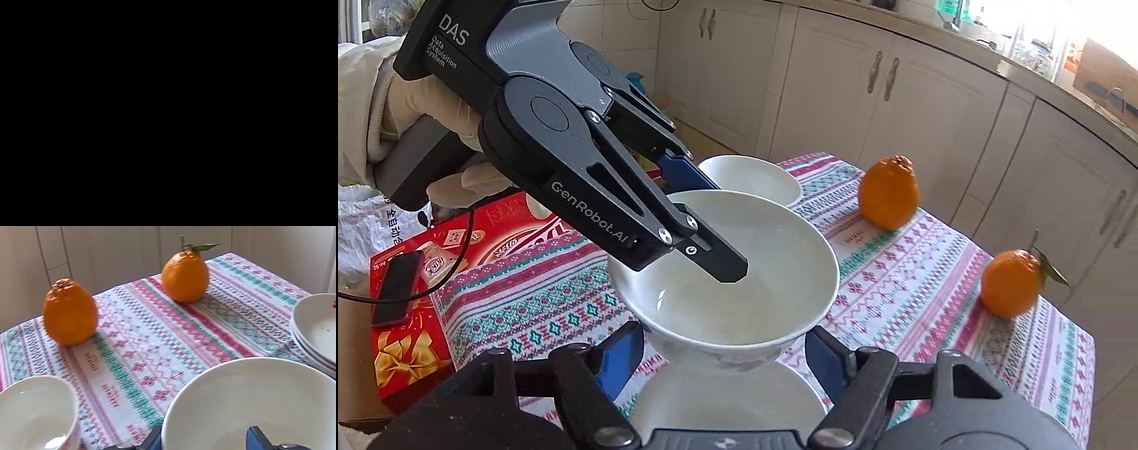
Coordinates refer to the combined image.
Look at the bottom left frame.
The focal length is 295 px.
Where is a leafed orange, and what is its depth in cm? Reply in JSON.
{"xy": [185, 276], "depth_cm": 43.8}
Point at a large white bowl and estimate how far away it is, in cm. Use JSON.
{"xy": [266, 413], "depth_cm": 18.1}
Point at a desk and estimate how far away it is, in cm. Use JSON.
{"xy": [140, 350], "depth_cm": 38.4}
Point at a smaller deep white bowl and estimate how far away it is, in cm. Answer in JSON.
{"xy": [27, 425], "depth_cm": 26.3}
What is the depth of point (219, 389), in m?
0.176
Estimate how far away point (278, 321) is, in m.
0.441
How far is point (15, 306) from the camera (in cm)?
88.6
